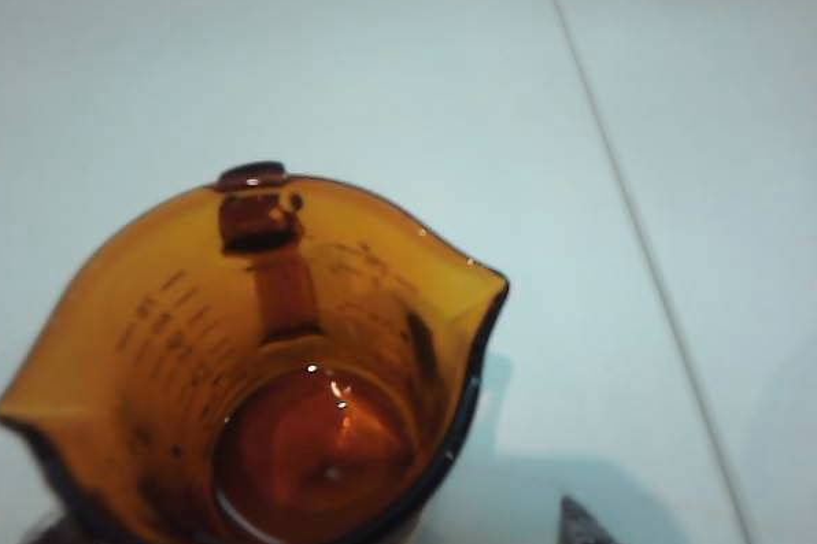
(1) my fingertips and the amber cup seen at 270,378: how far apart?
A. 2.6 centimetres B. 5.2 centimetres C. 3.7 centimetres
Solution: B.
